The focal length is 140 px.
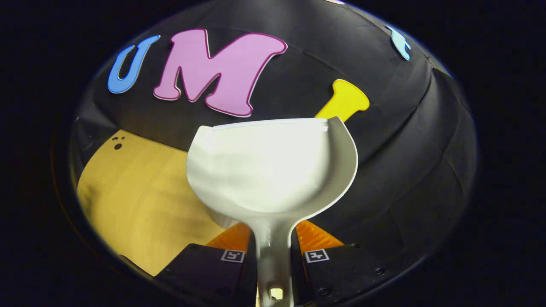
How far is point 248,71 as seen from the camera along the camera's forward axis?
20.7 cm

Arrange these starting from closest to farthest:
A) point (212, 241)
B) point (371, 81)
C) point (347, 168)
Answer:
point (212, 241)
point (347, 168)
point (371, 81)

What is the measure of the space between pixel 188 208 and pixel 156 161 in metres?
0.140

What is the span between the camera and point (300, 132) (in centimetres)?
18.1

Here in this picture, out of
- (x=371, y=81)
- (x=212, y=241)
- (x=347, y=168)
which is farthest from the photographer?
(x=371, y=81)

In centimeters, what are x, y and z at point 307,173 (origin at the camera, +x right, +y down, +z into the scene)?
(4.2, 2.3, 16.3)

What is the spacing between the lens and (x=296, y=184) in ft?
0.520

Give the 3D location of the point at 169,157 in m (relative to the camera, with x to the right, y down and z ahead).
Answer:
(-0.225, 0.003, 0.234)

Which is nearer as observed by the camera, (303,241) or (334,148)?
(303,241)

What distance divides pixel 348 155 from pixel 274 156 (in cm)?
9.3

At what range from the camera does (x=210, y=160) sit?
171mm

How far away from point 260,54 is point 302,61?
0.080m

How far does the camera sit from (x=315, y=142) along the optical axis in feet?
0.577

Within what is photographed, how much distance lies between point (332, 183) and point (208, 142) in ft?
0.574

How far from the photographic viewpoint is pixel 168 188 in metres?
0.183

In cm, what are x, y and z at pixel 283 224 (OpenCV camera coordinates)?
(0.9, 6.9, 10.9)

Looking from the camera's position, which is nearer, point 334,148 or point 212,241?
point 212,241

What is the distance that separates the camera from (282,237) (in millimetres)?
94

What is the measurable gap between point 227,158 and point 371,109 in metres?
0.338

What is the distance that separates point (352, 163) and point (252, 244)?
13.6 centimetres

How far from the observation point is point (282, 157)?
6.75 inches

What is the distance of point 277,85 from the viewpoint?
0.237 meters

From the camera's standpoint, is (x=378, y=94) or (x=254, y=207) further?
(x=378, y=94)
